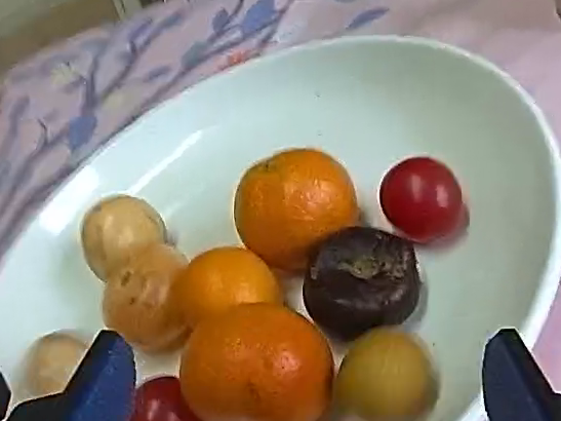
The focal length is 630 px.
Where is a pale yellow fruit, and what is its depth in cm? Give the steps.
Pixel: (120, 226)
Opposite edges: (83, 253), (152, 207)
Apparent span = √((152 − 83)² + (253 − 207)²) = 83 px
Real span ≈ 3.7 cm
Depth = focal length × real span ÷ apparent span = 630 × 3.7 ÷ 83 = 28.1 cm
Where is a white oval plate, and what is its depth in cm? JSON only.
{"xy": [376, 102], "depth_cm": 28.9}
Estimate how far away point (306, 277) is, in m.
0.21
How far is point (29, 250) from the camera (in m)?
0.30
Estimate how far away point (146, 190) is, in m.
0.33
